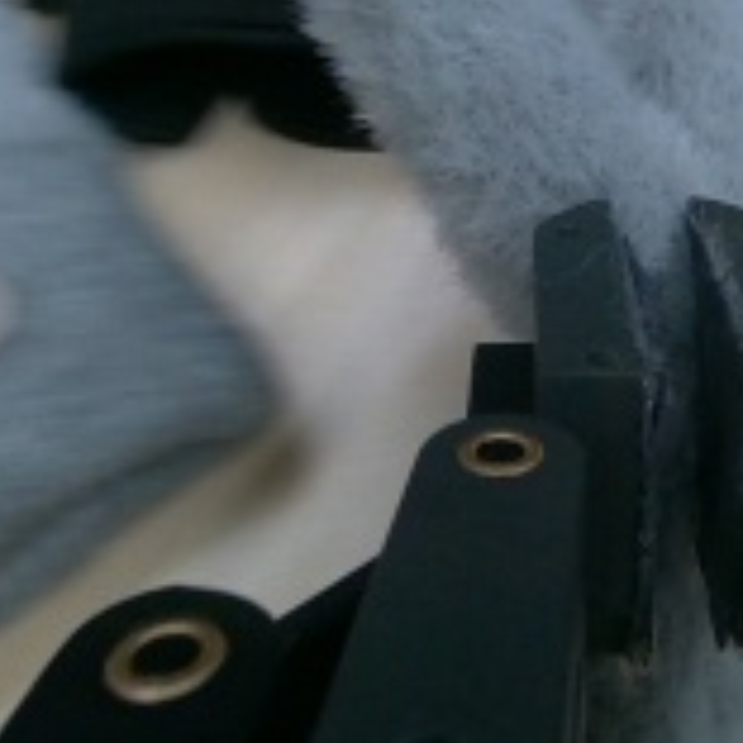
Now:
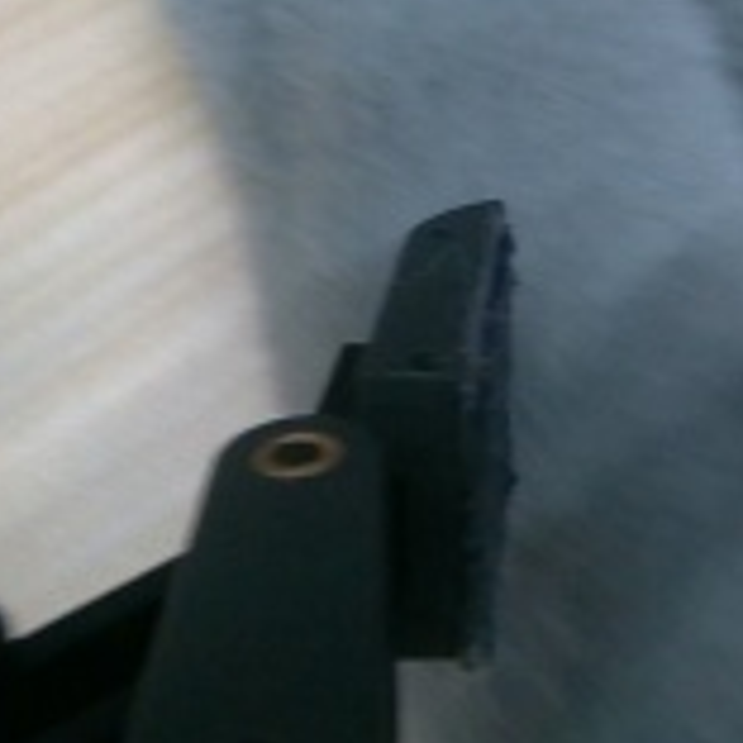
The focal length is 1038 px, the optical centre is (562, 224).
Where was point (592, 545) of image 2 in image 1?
out of view
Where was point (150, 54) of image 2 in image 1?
out of view
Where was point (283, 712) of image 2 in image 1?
on the gripper
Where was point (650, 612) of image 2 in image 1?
out of view
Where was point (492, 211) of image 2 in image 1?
on the gripper
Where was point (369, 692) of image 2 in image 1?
on the gripper
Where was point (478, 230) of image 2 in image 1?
on the gripper
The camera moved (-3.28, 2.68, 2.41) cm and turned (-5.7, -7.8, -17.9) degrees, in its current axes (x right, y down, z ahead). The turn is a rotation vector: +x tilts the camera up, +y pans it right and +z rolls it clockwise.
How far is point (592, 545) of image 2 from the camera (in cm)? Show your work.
Match in image 1: out of view, so can't triangulate
Estimated depth: about 10.9 cm
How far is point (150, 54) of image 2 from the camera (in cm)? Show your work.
Match in image 1: out of view, so can't triangulate
Estimated depth: about 16.8 cm
